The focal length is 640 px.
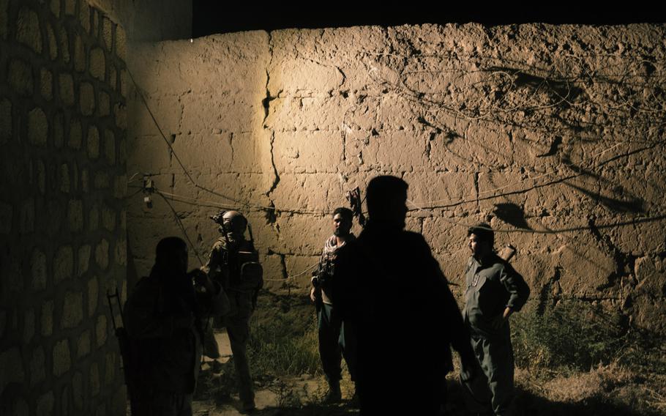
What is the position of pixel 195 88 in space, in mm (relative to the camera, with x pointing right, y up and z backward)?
(-1687, 1462, -7824)

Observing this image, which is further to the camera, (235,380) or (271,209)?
(271,209)

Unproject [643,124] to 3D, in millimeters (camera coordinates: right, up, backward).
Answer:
(3349, 903, -6859)

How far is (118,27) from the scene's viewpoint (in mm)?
5039

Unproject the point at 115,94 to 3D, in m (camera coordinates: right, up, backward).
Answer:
(-1.69, 0.88, -4.94)

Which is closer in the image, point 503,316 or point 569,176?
point 503,316

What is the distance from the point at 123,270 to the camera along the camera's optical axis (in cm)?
504

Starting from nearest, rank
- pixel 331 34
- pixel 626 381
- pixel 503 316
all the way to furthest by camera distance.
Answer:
pixel 503 316, pixel 626 381, pixel 331 34

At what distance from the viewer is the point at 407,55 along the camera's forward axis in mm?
7348

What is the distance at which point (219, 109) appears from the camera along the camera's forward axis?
25.5 ft

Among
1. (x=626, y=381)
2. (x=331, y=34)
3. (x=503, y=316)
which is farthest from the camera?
(x=331, y=34)

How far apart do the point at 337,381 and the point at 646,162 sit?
4.04 metres

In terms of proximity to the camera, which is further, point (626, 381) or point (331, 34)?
point (331, 34)

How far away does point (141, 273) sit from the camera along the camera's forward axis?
813 centimetres

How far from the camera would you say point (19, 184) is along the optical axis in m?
3.50

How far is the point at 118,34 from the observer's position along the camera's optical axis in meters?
5.05

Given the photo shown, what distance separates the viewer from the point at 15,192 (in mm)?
3459

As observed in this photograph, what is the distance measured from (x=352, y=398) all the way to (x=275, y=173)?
114 inches

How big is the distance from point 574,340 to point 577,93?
2666mm

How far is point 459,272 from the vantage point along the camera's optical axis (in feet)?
23.8

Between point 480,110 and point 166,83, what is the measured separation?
12.6ft

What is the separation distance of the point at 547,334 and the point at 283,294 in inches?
121

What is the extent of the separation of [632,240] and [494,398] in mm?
2958
